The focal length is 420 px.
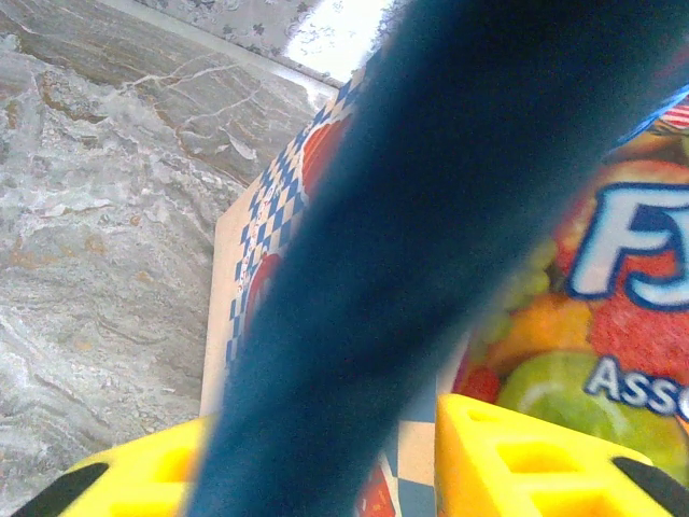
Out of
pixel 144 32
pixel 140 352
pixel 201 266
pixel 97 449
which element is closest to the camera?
pixel 97 449

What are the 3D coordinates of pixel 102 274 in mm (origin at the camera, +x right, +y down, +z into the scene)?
(-184, 11, 312)

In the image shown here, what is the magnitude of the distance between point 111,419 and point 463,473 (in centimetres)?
29.7

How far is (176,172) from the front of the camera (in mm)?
362

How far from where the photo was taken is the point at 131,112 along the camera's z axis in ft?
1.171

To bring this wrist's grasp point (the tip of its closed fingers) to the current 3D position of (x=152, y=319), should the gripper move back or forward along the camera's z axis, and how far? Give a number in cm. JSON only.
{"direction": "forward", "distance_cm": 22.8}

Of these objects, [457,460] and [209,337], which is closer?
[457,460]

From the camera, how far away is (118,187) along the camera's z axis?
335 mm

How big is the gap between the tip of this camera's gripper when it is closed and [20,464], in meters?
0.281

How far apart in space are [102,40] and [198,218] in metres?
0.176

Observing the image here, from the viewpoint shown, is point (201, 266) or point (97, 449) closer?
point (97, 449)

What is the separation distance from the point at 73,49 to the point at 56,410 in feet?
0.939

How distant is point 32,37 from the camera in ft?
1.096

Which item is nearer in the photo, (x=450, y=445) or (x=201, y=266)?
(x=450, y=445)

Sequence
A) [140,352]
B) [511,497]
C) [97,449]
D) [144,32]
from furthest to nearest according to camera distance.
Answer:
[144,32], [140,352], [97,449], [511,497]

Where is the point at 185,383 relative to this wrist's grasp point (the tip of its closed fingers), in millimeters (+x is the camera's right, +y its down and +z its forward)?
(-126, 60, 227)

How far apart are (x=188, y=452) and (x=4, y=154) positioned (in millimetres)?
339

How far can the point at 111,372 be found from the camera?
0.977 feet

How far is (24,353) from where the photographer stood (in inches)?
10.88

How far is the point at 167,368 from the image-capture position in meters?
0.316

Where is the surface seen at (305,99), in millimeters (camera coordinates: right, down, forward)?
(-48, -172, 456)

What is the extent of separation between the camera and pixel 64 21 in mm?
350

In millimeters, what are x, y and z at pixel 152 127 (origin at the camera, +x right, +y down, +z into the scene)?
(-171, -113, 362)

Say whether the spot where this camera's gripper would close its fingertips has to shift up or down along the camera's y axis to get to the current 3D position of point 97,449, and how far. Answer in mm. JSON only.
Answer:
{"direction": "down", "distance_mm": 93}

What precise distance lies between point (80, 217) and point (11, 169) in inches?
2.14

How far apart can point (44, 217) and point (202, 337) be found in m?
0.144

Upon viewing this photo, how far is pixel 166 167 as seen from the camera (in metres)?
0.359
